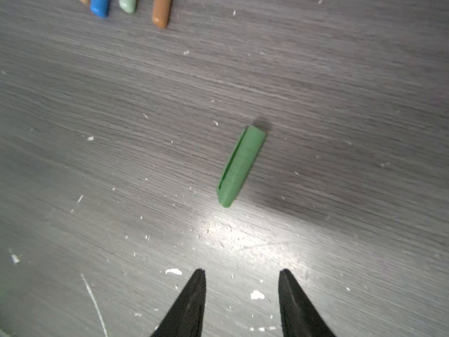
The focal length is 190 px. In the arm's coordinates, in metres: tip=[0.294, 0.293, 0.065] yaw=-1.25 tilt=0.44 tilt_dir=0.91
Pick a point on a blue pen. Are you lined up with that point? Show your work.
Blue pen: at (98, 11)
Where the gripper would land: (258, 232)
Error right in the picture ≈ -0.123 m
Error up in the picture ≈ 0.161 m
Picture right, in the arm's axes = (cos(yaw), sin(yaw)) = (cos(-1.25), sin(-1.25)) = (0.315, -0.949)
Picture up, in the arm's axes = (-sin(yaw), cos(yaw)) = (0.949, 0.315)
Move = error right * picture right + error up * picture up = -0.123 * (0.315, -0.949) + 0.161 * (0.949, 0.315) = (0.114, 0.167) m
Goal = tip + move = (0.294, 0.293) + (0.114, 0.167) = (0.408, 0.460) m
Distance to move = sqrt(0.114^2 + 0.167^2) = 0.202 m
Lined up (within 0.02 m)? 0.202 >= 0.02, so no
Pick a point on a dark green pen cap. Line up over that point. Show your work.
Dark green pen cap: at (248, 145)
Where the gripper would land: (258, 232)
Error right in the picture ≈ -0.006 m
Error up in the picture ≈ 0.062 m
Picture right, in the arm's axes = (cos(yaw), sin(yaw)) = (cos(-1.25), sin(-1.25)) = (0.315, -0.949)
Picture up, in the arm's axes = (-sin(yaw), cos(yaw)) = (0.949, 0.315)
Move = error right * picture right + error up * picture up = -0.006 * (0.315, -0.949) + 0.062 * (0.949, 0.315) = (0.057, 0.025) m
Goal = tip + move = (0.294, 0.293) + (0.057, 0.025) = (0.351, 0.318) m
Distance to move = sqrt(0.057^2 + 0.025^2) = 0.062 m
Already lined up (within 0.02 m)? 0.062 >= 0.02, so no
